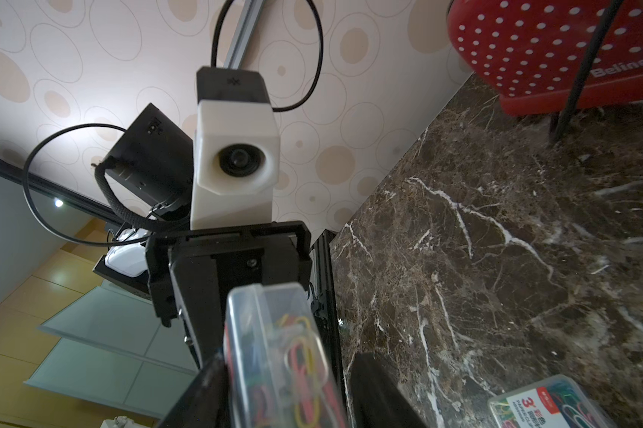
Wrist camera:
My hand camera: how far up or down to the red dotted toaster near (522,41) from my aim? In inches, please. 5.0 inches up
left/right distance from the fingertips to the red dotted toaster near (522,41)
In inches, please. 9.1 inches right
What is the depth gap between the gripper fingertips and the red dotted toaster near (522,41), along the approach direction only? In inches, please. 9.5 inches
